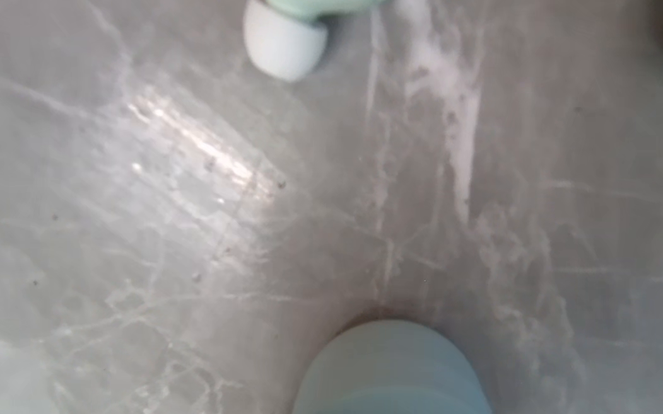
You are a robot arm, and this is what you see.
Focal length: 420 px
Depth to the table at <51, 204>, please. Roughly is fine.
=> 0.09m
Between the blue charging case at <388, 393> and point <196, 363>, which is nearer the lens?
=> The blue charging case at <388, 393>
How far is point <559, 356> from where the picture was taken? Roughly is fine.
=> 0.09m
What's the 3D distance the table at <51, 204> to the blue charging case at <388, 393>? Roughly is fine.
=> 0.07m
